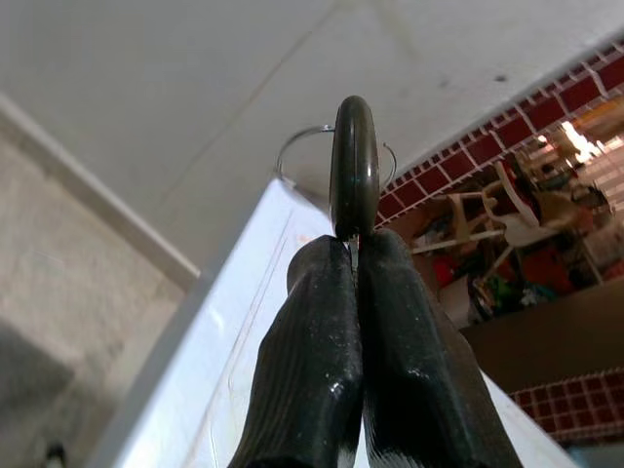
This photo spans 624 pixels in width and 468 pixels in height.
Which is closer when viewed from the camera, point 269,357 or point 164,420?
point 269,357

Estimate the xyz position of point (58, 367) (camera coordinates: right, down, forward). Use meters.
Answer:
(-0.501, 0.279, 0.778)

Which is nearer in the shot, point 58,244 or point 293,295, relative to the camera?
point 293,295

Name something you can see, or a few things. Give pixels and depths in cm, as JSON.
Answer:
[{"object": "key", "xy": [352, 167], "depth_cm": 8.9}]

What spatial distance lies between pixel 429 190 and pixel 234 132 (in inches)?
15.41

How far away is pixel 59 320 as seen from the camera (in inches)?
31.85

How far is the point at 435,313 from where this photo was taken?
0.07m

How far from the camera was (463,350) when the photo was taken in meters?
0.06

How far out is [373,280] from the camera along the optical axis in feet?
0.24

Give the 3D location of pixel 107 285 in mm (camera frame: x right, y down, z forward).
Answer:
(-464, 133, 899)

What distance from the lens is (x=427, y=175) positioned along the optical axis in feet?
2.27

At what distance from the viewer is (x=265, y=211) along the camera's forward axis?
299 millimetres

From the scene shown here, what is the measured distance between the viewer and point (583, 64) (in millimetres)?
558

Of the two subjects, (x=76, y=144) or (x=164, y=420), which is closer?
(x=164, y=420)

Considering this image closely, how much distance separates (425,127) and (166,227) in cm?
62.4

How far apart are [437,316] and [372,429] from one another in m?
0.02

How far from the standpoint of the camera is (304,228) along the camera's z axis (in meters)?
0.33

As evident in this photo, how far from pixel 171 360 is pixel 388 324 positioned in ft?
0.53
